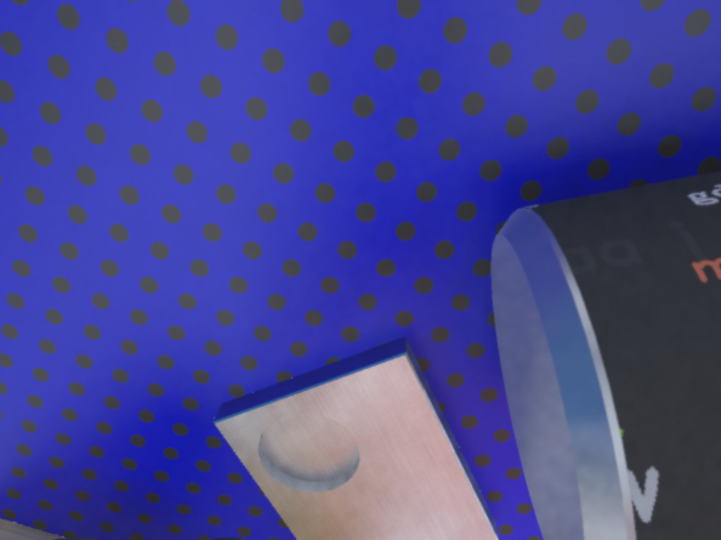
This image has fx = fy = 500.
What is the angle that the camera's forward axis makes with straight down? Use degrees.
23
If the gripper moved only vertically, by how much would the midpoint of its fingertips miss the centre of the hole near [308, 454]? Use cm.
2
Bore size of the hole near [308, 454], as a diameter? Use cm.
3
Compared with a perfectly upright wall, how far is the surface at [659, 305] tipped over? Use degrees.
36
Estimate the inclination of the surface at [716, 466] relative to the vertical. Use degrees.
66
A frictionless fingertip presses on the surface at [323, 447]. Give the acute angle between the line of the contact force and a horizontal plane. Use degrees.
90
